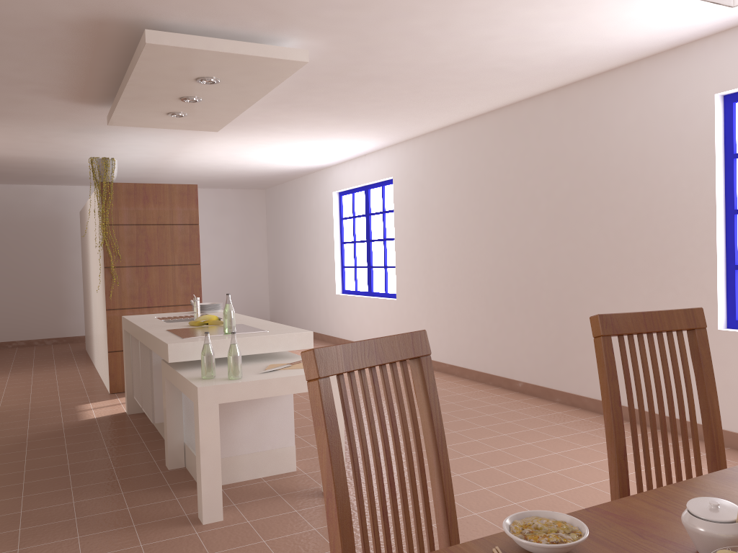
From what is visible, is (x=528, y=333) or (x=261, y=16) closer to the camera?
(x=261, y=16)

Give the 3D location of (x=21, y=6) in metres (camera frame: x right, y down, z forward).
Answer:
(-1.69, -1.32, 3.11)

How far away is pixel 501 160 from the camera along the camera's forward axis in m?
5.67

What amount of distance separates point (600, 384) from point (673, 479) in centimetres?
219

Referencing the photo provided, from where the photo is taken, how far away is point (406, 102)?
5324mm

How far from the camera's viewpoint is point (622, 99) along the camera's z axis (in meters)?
4.48

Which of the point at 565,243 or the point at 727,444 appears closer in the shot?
the point at 727,444

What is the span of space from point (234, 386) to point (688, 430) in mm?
2940

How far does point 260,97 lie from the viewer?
4.46m

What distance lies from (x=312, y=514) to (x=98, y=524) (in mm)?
1008

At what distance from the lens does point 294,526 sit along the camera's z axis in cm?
292

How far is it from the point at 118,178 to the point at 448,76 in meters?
6.54

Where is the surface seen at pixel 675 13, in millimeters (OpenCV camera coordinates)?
(1671, -1435, 3483)

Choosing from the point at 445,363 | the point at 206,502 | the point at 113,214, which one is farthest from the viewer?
the point at 445,363

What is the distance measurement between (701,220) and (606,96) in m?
1.19

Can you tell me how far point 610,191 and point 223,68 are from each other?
280 cm

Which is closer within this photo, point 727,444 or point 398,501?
point 398,501

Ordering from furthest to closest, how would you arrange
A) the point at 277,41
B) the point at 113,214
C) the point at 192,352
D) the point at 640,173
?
the point at 113,214
the point at 640,173
the point at 277,41
the point at 192,352

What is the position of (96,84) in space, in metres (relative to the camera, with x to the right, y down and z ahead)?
(-1.92, -1.35, 4.51)

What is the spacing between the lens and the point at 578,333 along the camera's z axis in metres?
4.94

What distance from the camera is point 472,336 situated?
20.2 ft

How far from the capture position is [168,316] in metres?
5.13

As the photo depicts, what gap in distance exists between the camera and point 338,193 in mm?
8976
